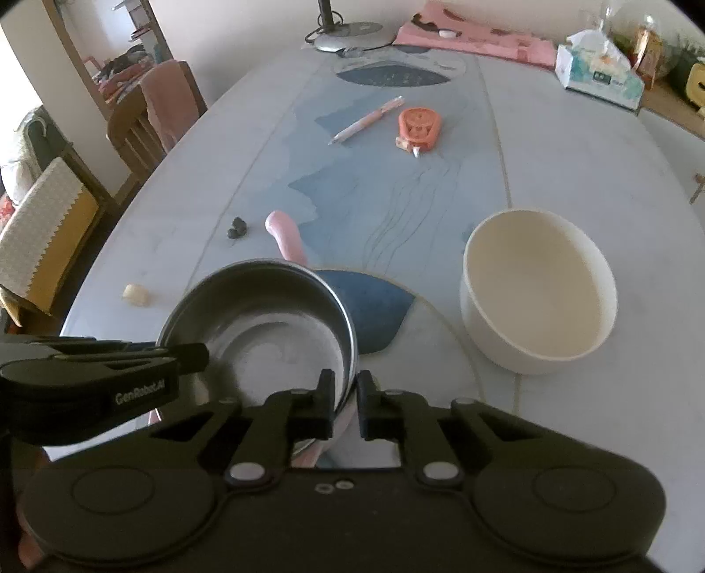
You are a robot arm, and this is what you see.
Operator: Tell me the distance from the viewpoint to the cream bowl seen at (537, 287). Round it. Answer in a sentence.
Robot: It's 23 cm away.
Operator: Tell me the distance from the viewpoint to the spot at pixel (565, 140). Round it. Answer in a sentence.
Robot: It's 33 cm away.
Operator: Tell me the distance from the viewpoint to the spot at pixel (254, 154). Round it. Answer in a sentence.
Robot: It's 38 cm away.
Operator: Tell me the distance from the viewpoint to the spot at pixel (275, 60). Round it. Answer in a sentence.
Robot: It's 57 cm away.
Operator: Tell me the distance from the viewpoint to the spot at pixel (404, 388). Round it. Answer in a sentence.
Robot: It's 22 cm away.
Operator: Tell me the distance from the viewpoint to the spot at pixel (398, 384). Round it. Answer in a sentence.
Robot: It's 22 cm away.
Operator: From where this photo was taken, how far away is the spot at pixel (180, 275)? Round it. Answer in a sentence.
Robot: It's 30 cm away.
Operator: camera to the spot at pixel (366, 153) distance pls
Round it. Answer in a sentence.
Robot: The camera is 35 cm from the spot at pixel (366, 153).
